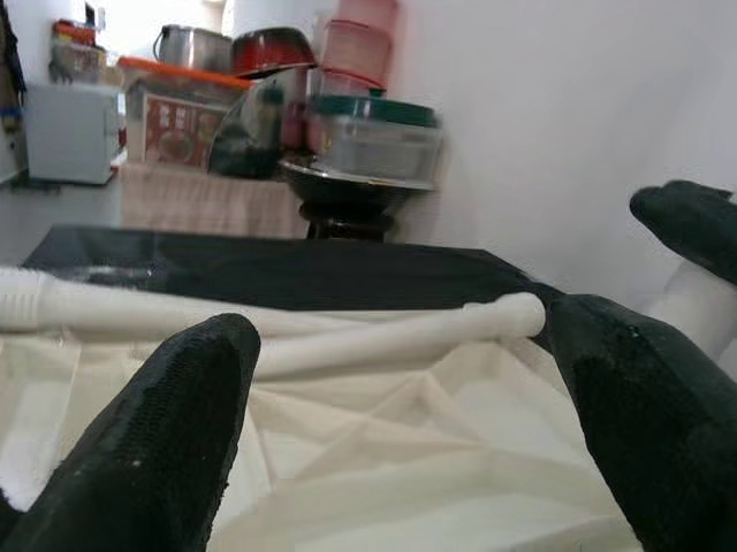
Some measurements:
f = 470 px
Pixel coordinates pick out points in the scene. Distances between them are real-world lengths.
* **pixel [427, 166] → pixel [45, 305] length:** 0.929 m.
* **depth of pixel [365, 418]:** 0.330 m.
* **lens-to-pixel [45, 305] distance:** 0.341 m.
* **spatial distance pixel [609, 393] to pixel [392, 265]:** 0.740 m.
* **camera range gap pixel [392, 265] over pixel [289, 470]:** 0.542 m.
